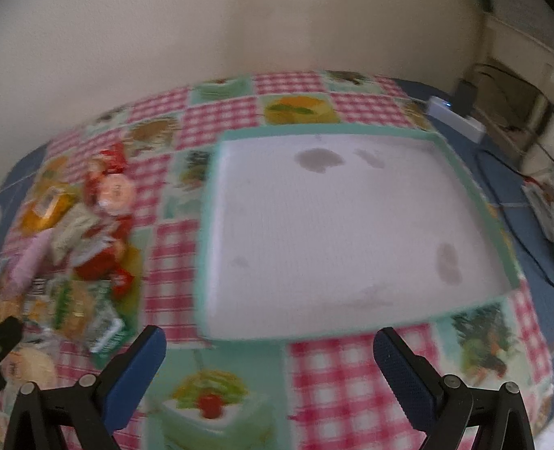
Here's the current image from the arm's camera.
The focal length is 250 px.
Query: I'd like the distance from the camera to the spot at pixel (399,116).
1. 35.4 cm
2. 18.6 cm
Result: 1
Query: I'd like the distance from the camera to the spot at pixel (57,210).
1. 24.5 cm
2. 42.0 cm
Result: 1
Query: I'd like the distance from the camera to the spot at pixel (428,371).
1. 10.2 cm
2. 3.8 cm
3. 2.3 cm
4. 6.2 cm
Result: 4
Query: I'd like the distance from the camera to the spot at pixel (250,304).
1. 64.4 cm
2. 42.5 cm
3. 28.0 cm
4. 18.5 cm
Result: 4
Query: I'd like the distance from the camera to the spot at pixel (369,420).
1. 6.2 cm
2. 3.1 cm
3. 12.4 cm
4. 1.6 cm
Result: 3
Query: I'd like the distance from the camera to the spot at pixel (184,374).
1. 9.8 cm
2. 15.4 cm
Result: 2
